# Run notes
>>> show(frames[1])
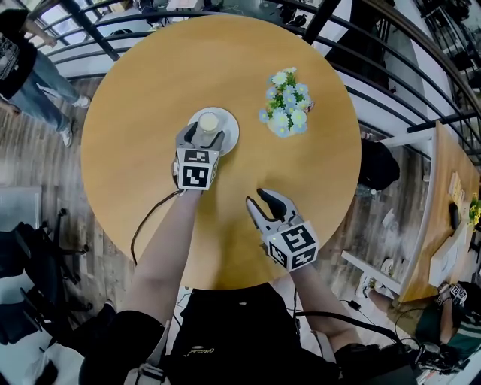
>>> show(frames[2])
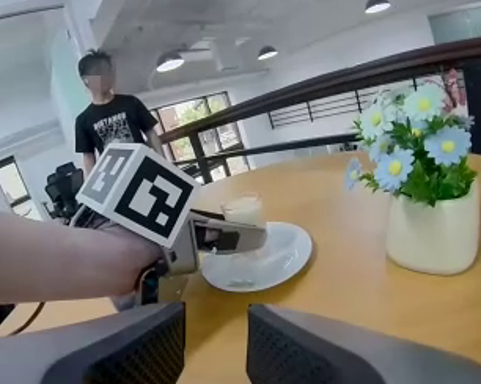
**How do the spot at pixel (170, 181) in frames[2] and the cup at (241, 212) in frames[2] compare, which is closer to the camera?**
The spot at pixel (170, 181) in frames[2]

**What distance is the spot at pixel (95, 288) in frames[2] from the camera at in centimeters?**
18.3 centimeters

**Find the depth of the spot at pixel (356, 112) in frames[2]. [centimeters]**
641.2 centimeters

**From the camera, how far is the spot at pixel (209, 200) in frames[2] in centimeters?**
63.2 centimeters

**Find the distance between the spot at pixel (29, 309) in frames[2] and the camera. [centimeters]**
33.3 centimeters

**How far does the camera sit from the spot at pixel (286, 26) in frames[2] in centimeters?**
613.5 centimeters

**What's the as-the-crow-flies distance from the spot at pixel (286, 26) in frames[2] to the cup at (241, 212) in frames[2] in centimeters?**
772.3 centimeters

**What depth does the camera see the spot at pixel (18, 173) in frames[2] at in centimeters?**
348.3 centimeters

